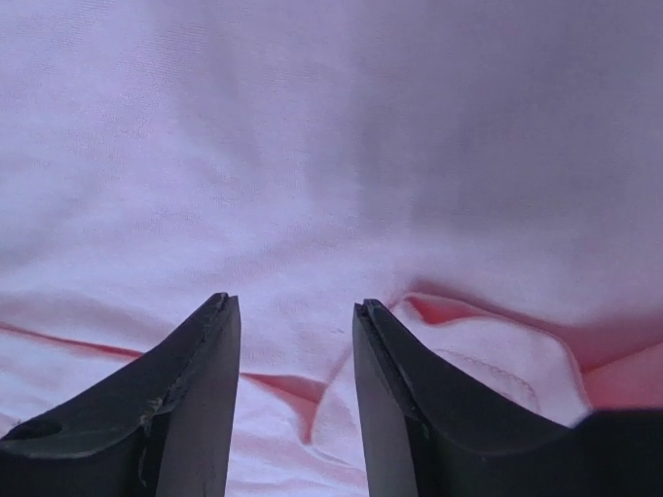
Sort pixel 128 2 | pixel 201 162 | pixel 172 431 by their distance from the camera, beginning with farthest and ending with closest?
pixel 201 162
pixel 128 2
pixel 172 431

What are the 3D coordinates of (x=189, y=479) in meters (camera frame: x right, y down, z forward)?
(-0.018, 0.030, 0.080)

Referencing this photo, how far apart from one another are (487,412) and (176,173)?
128 mm

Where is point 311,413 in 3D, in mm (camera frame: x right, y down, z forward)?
(-8, 63, 241)

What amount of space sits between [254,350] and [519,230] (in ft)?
0.360

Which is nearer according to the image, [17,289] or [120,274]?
[120,274]

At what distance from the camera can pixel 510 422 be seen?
0.244ft

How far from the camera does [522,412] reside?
3.06 inches

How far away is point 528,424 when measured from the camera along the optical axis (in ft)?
0.242

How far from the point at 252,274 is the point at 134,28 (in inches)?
3.29

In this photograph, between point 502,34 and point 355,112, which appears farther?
point 355,112

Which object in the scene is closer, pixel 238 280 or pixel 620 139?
pixel 620 139

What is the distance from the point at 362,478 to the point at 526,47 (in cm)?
19.8

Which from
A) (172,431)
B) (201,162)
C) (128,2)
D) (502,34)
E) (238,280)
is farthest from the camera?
(238,280)

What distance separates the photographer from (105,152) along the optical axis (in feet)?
0.602

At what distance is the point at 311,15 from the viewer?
13.5cm

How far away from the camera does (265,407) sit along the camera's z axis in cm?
24.9

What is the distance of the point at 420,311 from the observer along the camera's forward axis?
0.187 m

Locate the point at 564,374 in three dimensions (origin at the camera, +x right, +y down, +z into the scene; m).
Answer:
(0.067, 0.036, 0.187)

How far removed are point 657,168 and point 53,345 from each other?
0.242 m

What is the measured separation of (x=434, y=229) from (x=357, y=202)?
0.070 feet

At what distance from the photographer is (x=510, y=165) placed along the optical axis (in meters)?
0.146

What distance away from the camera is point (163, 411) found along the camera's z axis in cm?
7.7
